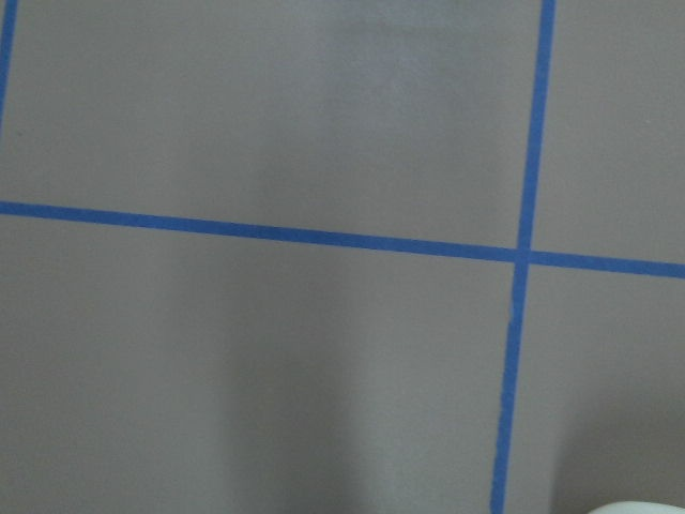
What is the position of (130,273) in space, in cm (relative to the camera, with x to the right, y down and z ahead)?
(-15.8, 1.3, 36.6)

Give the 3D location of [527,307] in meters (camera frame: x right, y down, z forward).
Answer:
(0.130, 0.037, 0.351)

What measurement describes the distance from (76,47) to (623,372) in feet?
1.525

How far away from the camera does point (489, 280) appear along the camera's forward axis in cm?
35.3

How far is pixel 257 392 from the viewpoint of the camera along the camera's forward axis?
1.178 ft

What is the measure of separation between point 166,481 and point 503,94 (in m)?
0.371

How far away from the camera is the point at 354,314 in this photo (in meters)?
0.357

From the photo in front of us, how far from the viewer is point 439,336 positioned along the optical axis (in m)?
0.354

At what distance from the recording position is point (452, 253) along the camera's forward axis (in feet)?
1.162

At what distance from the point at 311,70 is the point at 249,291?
0.553ft

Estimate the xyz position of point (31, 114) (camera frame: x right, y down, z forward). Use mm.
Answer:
(-236, -107, 372)

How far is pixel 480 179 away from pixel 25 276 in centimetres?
34.4

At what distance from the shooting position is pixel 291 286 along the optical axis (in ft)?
1.180

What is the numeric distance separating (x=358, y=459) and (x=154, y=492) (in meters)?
0.151

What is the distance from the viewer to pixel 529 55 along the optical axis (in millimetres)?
355

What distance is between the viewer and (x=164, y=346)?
36.3 centimetres

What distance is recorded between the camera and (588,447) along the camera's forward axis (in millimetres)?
347

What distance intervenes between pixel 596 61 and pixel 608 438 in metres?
0.267
